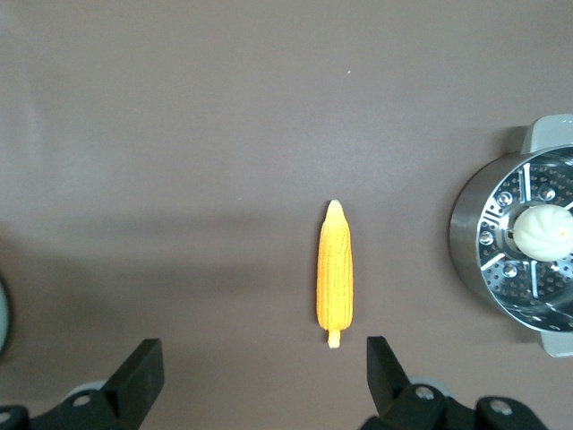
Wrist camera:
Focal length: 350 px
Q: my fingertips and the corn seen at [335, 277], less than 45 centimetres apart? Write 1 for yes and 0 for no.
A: 1
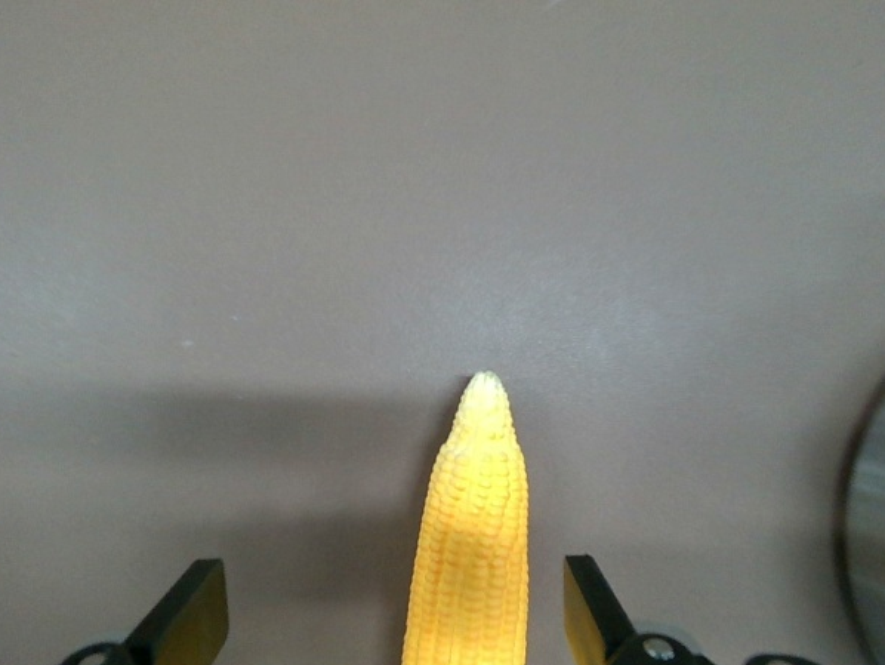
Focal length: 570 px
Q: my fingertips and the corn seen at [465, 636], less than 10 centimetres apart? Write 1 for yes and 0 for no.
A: 1
